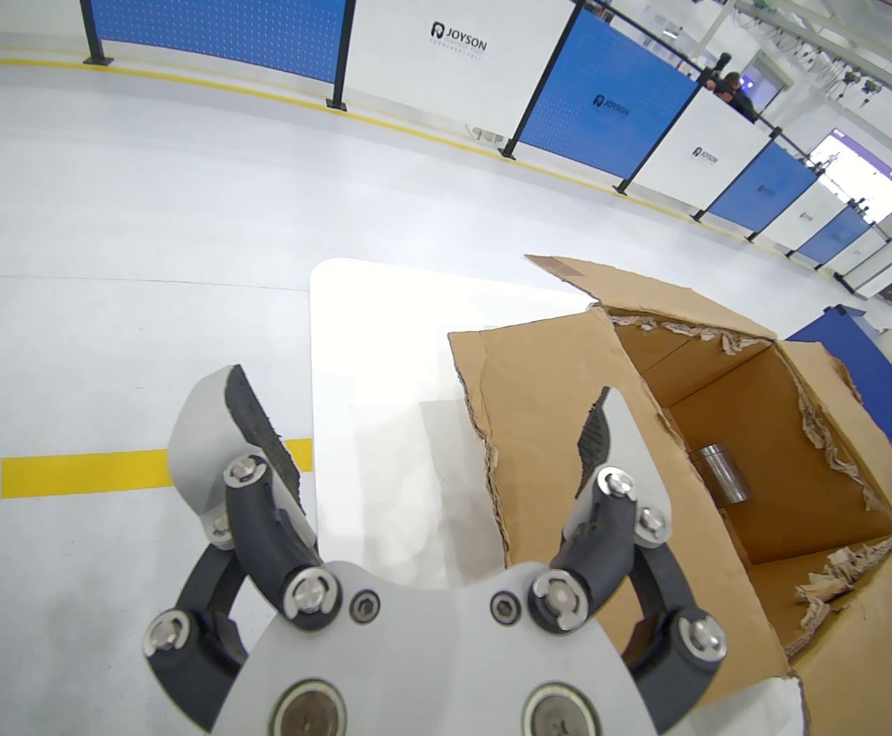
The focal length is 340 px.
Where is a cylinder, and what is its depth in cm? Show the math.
Pixel: (720, 473)
Edge pixels: (704, 447), (736, 503)
Span in pixels = sqrt((736 - 704)**2 + (503 - 447)**2) = 64 px
True span ~ 7.0 cm
Distance = focal length * true span / span in pixels = 340 * 7.0 / 64 = 37.2 cm
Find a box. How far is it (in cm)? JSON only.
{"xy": [558, 389], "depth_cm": 21.6}
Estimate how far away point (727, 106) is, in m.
2.926
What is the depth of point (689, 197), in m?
3.829
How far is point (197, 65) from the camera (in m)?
1.831
